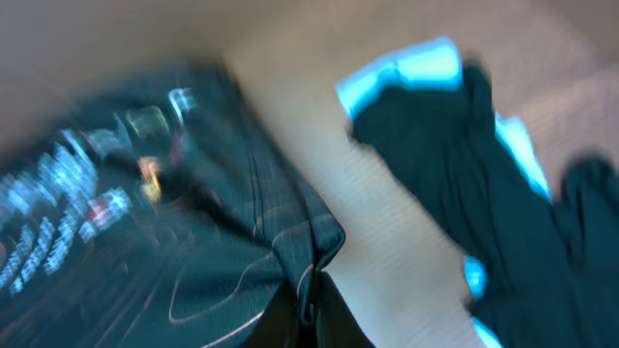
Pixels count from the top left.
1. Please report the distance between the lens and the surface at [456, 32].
The depth of the surface at [456, 32] is 504 mm.
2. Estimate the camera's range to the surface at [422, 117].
The camera sees the surface at [422, 117] at a depth of 443 mm.
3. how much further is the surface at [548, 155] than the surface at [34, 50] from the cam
The range offset of the surface at [548, 155] beyond the surface at [34, 50] is 61 mm.
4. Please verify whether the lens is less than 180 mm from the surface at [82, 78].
nope
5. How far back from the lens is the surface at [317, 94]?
The z-distance from the camera to the surface at [317, 94] is 528 mm.
